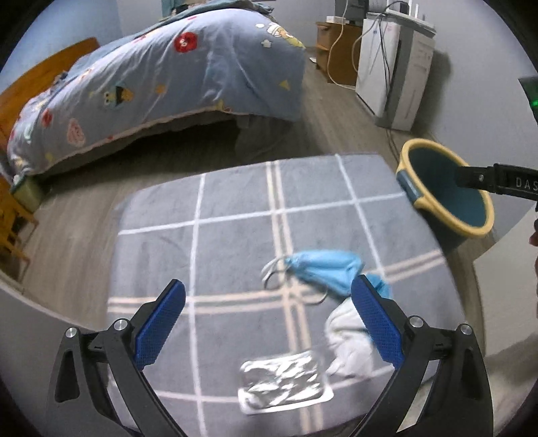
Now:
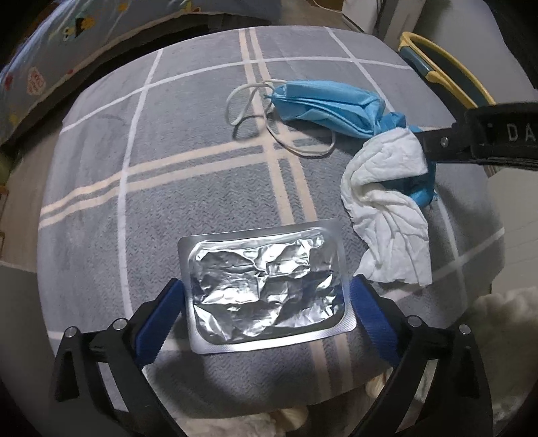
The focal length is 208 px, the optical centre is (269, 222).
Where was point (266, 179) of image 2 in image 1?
[282, 318]
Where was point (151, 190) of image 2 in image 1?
[212, 316]
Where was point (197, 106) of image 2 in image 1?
[239, 256]
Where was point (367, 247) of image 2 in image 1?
[336, 357]
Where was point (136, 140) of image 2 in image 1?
[195, 274]
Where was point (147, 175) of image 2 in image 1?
[208, 305]
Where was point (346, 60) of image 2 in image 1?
[348, 203]
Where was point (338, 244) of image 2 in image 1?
[320, 359]
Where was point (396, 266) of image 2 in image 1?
[351, 367]
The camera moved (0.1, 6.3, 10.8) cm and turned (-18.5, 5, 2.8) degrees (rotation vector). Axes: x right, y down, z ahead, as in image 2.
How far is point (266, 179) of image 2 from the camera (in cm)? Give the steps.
Same point in image 1: (282, 318)
Lens distortion: too large to triangulate
Depth ≈ 13.4 cm
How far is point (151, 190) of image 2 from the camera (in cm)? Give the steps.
Same point in image 1: (212, 316)
Lens distortion: too large to triangulate
Depth ≈ 13.0 cm
